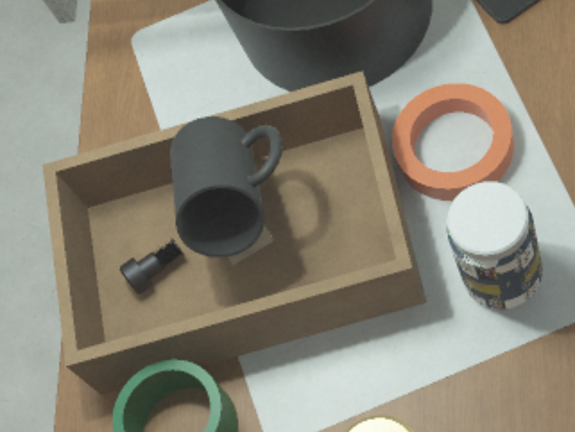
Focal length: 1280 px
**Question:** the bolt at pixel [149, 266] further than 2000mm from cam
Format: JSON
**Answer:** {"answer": false}

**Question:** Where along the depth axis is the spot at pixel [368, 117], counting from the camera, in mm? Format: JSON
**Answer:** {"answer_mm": 1122}

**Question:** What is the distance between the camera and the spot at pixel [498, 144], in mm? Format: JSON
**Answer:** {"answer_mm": 1135}

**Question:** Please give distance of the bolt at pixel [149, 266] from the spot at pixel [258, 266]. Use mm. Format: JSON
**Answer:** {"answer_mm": 97}

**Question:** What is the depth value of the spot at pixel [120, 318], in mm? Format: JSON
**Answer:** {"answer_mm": 1180}

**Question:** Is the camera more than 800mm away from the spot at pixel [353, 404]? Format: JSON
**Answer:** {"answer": true}

